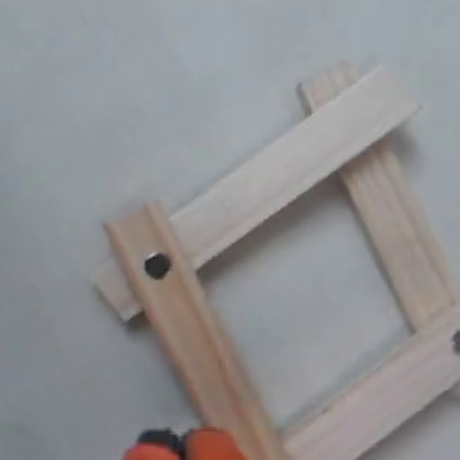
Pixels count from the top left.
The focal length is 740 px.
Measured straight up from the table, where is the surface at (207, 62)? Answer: 0.000 meters.
